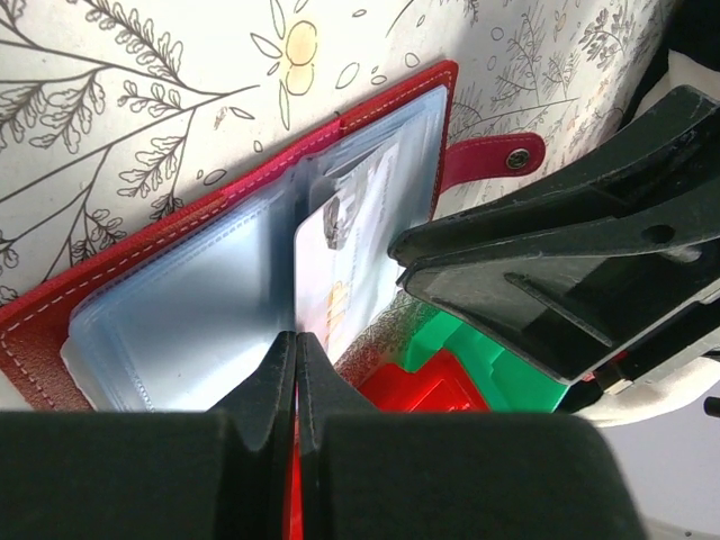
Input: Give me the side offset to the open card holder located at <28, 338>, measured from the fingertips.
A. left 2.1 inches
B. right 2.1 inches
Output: A.
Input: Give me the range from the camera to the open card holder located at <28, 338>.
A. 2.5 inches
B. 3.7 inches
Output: B.
